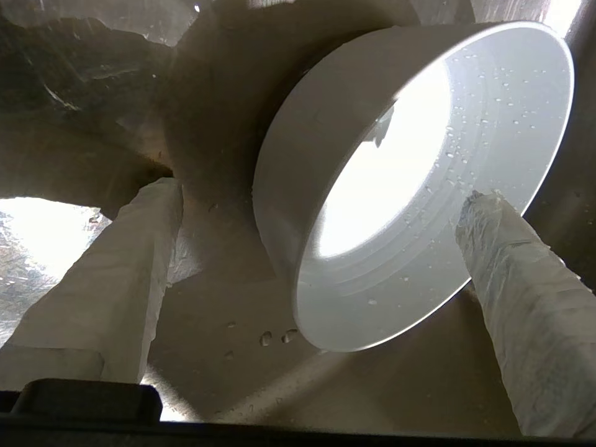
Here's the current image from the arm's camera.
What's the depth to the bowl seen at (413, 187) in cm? 18.5 cm
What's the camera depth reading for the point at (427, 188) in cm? 18.6 cm
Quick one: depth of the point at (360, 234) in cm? 18.3 cm
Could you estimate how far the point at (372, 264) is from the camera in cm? 18.4 cm
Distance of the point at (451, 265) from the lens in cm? 18.2 cm
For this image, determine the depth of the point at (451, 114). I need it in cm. 16.8 cm
